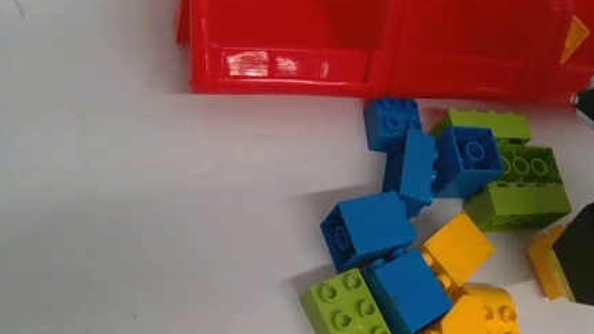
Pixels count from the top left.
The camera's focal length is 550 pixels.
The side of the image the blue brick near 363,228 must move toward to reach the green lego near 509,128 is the right.
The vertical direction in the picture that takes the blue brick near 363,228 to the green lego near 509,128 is up.
